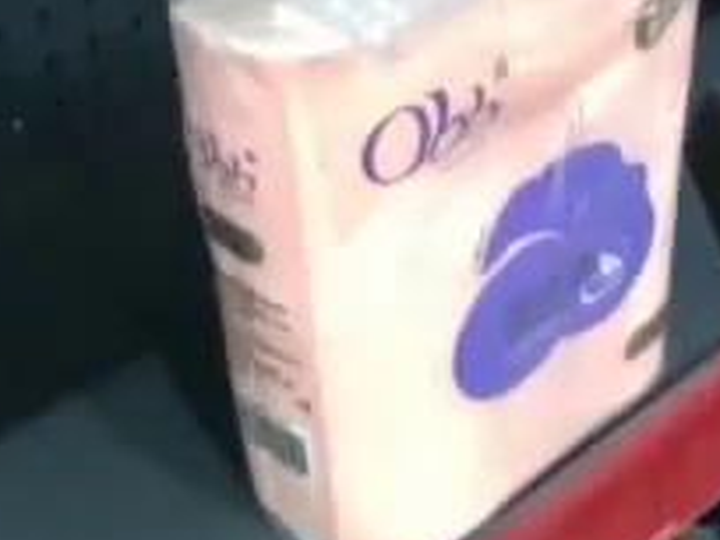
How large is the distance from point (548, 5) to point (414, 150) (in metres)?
0.049

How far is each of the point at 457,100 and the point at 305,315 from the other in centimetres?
6.9

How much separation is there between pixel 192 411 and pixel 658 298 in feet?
0.550

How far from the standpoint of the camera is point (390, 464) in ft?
1.143

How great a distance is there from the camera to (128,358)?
1.481ft

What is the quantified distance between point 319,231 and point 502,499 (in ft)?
0.467

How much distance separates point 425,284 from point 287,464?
81mm

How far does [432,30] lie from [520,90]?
0.040 meters

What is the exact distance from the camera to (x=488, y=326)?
0.341m

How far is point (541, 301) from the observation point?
35.3 centimetres

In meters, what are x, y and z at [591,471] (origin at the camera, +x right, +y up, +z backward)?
(0.074, -0.066, -0.411)

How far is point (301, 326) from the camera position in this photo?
1.024ft

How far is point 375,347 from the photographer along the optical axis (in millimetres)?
320

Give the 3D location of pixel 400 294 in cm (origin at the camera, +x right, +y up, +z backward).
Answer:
(0.9, -0.6, -31.3)

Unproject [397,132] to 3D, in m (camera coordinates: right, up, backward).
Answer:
(0.008, 0.034, -0.282)

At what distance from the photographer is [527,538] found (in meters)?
0.396

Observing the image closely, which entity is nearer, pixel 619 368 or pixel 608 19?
pixel 608 19

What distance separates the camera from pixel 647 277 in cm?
39.1

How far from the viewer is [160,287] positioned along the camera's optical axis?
0.481 m
